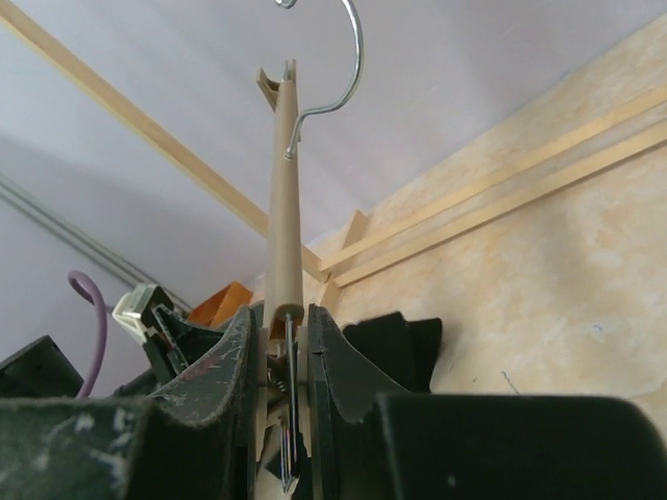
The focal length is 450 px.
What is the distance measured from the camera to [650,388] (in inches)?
9.86

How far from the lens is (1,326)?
2.556 ft

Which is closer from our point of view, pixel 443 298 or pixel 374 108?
pixel 443 298

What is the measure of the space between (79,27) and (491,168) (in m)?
0.592

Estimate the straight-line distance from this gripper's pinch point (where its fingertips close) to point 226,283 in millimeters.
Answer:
818

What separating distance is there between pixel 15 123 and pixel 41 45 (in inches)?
16.41

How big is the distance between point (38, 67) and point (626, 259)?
81.1cm

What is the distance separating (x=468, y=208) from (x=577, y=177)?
0.108 metres

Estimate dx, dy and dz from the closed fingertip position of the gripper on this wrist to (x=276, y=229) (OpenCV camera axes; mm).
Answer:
(-9, -30, 30)

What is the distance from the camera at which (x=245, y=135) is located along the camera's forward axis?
2.233 feet

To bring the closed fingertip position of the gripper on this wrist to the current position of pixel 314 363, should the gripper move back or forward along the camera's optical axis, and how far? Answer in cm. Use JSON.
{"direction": "back", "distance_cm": 5.2}

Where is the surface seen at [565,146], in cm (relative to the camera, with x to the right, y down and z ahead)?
(18.7, -8.4, 37.5)

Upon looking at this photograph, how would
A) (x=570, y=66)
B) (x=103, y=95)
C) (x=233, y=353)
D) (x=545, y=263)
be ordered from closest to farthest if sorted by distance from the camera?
(x=233, y=353), (x=545, y=263), (x=103, y=95), (x=570, y=66)

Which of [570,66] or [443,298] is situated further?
[570,66]

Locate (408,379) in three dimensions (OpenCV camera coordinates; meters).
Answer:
(0.057, 0.101, 0.353)

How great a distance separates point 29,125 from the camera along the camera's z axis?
2.492 ft

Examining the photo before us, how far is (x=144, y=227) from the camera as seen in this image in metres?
0.872

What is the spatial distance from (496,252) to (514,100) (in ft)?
0.789

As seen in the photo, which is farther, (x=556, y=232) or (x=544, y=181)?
(x=544, y=181)

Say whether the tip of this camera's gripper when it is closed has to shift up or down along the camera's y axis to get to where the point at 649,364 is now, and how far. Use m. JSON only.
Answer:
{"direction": "down", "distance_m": 0.042}

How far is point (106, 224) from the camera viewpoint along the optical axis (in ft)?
2.923

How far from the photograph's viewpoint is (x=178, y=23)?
586 millimetres

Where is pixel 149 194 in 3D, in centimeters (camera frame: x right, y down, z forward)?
(-34.0, -10.3, 81.1)

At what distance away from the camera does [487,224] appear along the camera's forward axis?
0.454m

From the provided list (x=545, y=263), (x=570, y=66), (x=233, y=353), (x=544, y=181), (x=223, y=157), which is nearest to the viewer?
(x=233, y=353)

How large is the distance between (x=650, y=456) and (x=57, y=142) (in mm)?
923

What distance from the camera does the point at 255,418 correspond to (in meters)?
0.092
